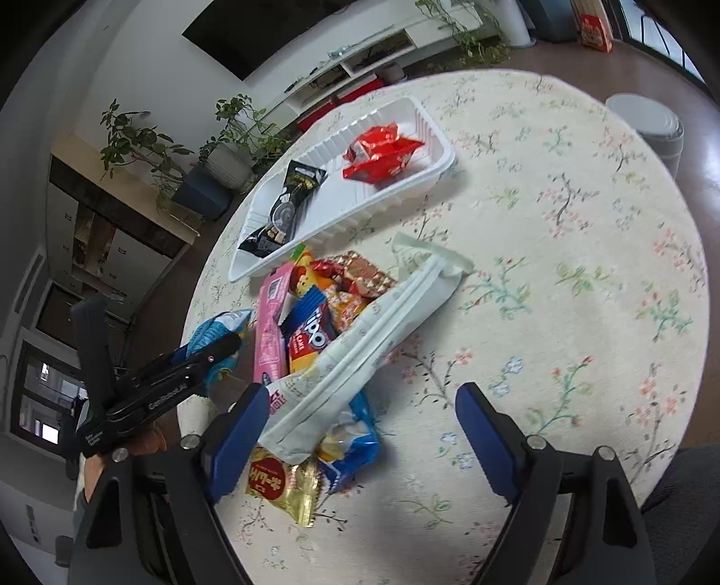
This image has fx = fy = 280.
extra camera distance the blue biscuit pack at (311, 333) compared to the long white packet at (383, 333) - 3.3 cm.
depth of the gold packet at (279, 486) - 15.8 cm.
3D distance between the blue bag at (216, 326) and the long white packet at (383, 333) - 17.2 cm.
